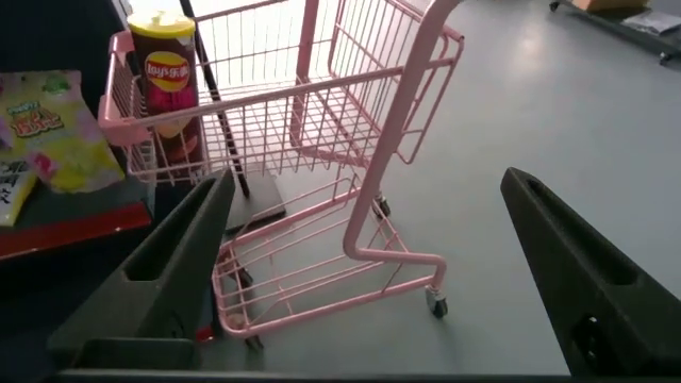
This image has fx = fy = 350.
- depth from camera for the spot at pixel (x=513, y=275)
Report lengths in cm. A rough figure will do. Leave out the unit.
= 113
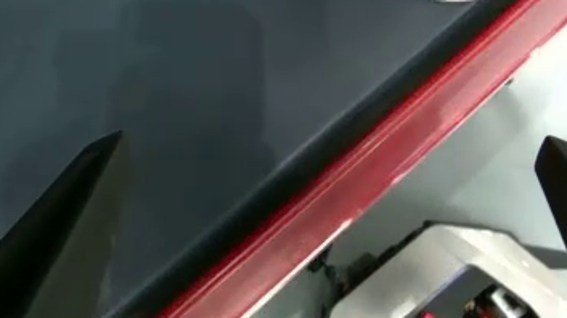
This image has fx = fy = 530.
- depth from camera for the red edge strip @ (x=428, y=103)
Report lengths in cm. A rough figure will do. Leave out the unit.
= 18
